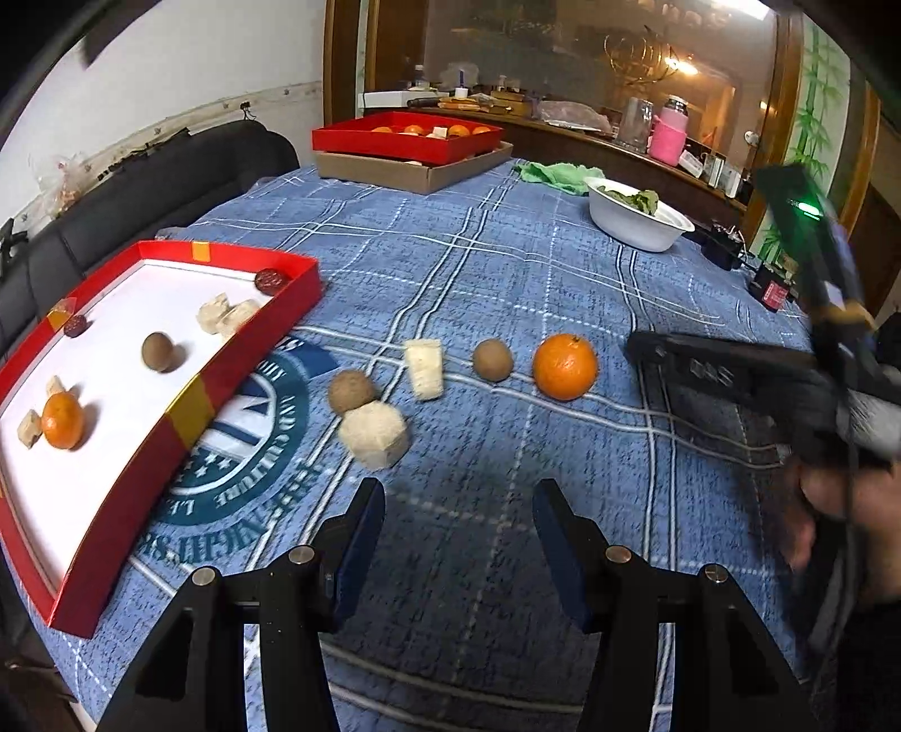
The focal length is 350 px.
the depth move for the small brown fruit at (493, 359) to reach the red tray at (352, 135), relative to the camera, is farther
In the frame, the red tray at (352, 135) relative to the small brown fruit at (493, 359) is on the left.
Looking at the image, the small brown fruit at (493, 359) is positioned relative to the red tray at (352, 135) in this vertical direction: down.
